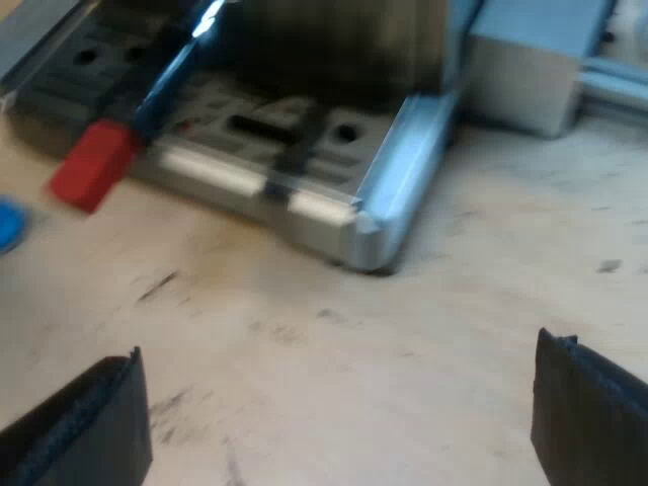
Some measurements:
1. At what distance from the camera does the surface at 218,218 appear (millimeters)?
462 millimeters
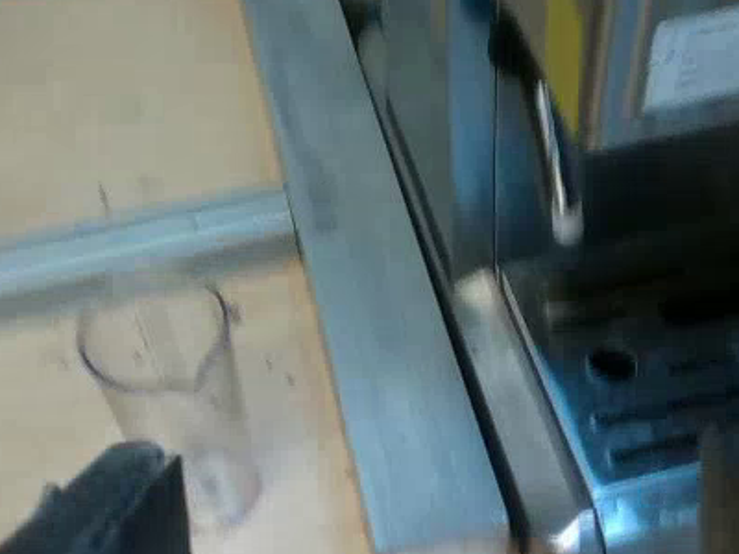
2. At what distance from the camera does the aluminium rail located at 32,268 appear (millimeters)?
532 millimeters
